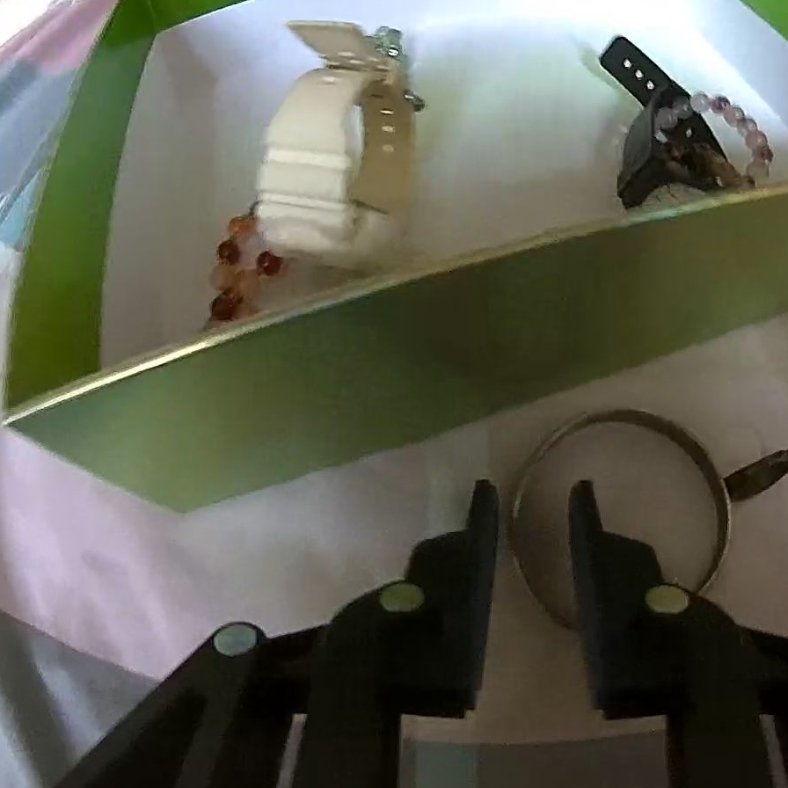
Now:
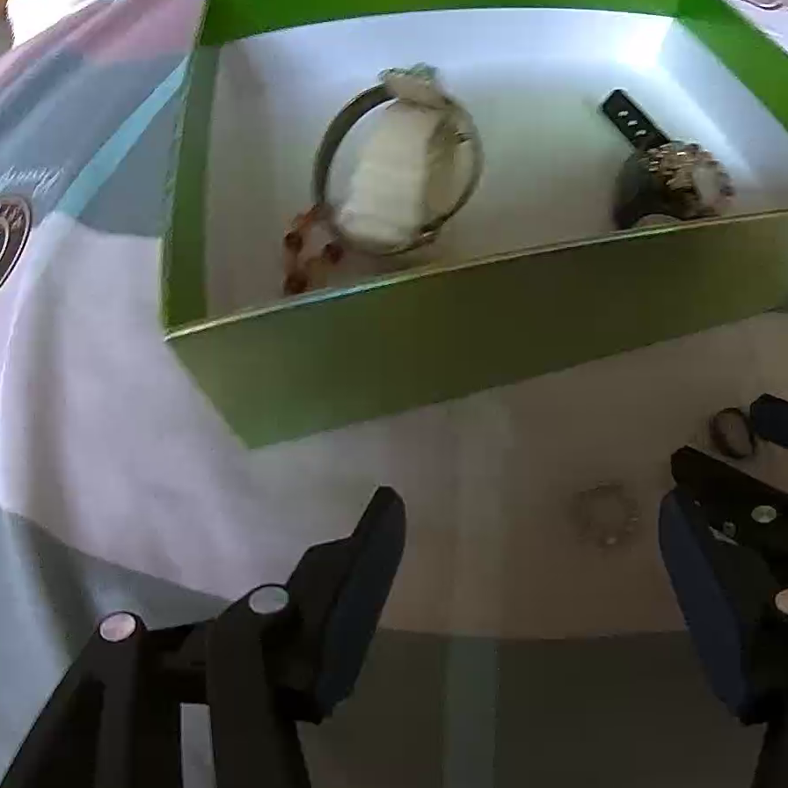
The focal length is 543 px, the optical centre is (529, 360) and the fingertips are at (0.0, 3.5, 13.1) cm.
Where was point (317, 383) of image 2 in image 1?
[245, 436]
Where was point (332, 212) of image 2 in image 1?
[256, 216]
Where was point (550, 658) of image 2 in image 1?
[542, 767]
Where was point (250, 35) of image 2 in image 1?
[192, 18]
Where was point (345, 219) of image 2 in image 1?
[262, 225]
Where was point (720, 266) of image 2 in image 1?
[755, 257]
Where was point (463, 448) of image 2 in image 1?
[430, 506]
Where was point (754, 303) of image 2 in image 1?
out of view
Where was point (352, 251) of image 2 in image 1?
[288, 261]
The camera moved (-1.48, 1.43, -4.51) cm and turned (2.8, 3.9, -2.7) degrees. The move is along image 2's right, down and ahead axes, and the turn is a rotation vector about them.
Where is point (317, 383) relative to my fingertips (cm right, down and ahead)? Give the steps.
Match in image 1: (245, 436)
Lens distortion: too large to triangulate
Estimated depth ≈ 13.9 cm
Right of the camera ≈ -5.7 cm
Down from the camera ≈ 0.6 cm
Offset = (right, down, depth) - fingertips = (-5.7, 0.6, 13.9) - (0.0, 3.5, 13.1) = (-5.7, -2.9, 0.8) cm
Is that point where the fingertips would close? no
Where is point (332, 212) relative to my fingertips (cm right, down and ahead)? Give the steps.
Match in image 1: (256, 216)
Lens distortion: too large to triangulate
Estimated depth ≈ 17.3 cm
Right of the camera ≈ -6.8 cm
Down from the camera ≈ -5.1 cm
Offset = (right, down, depth) - fingertips = (-6.8, -5.1, 17.3) - (0.0, 3.5, 13.1) = (-6.8, -8.6, 4.2) cm
Is that point where the fingertips would close? no
